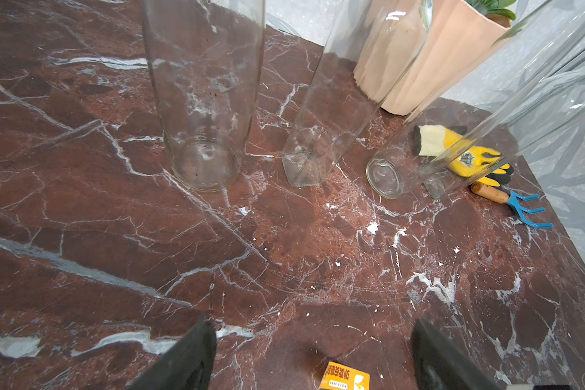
Query: Robot self-check: advance 9 centimetres in gripper direction; still short of the orange label located at 344,380? Reply YES or NO.
Result: NO.
Query: Sideways adjustment for the orange label located at 344,380? Give it in centimetres. Round it. Spell it out.
Result: Right by three centimetres.
Query: In the camera's picture, would you move the gripper up or down to point at the orange label located at 344,380?
Result: Down.
